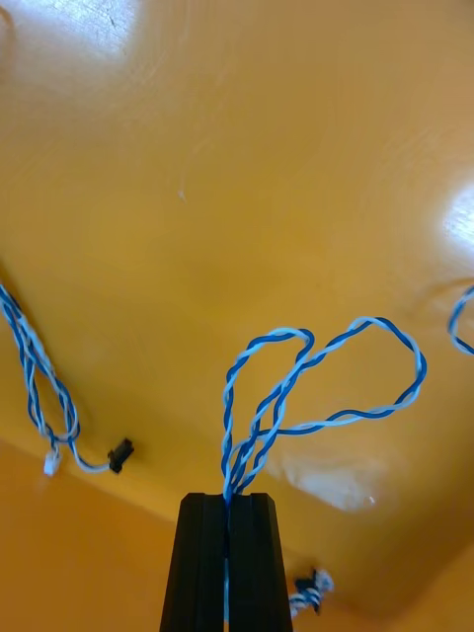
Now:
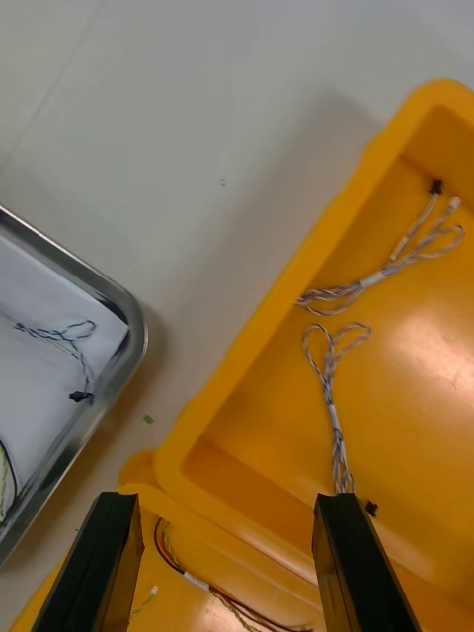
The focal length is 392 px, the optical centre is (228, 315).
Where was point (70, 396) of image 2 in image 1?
out of view
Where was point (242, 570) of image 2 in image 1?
out of view
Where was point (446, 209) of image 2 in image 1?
out of view
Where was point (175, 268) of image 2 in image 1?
out of view
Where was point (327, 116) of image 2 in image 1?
out of view
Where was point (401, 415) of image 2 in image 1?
[146, 246]
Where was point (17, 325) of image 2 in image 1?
out of view
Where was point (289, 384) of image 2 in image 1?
out of view
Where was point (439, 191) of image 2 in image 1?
out of view
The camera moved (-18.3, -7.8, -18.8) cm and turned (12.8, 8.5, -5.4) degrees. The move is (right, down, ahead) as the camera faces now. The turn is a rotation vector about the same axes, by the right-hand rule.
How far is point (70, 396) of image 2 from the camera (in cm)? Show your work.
Match in image 1: out of view, so can't triangulate
Depth ≈ 29.8 cm
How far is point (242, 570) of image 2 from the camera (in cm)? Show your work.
Match in image 1: out of view, so can't triangulate
Depth ≈ 32.2 cm
